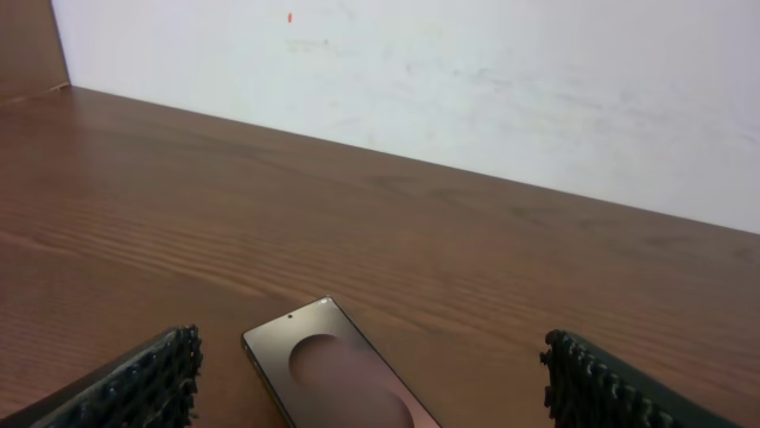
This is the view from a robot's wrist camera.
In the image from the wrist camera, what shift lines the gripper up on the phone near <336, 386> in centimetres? left by 3.0, down by 14.3
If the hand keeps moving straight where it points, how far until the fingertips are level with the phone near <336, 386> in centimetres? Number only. 10.9
